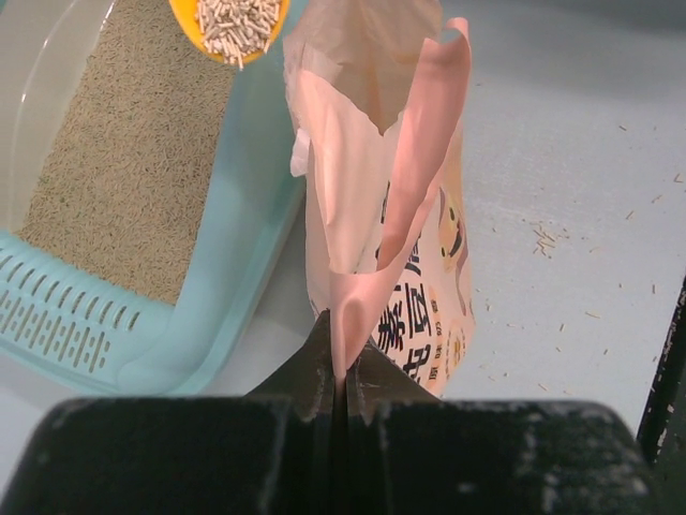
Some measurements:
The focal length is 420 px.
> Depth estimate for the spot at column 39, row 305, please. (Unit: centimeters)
Around 33 centimeters.
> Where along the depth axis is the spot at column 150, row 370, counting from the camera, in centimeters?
Roughly 30 centimeters.
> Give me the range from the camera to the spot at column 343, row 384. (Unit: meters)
0.09 meters or so.
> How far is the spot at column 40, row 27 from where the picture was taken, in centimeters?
The camera is 41 centimeters from the spot at column 40, row 27.
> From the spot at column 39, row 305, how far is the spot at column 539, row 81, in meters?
Just about 0.47 meters.
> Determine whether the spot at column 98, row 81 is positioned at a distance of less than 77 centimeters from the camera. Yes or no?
yes
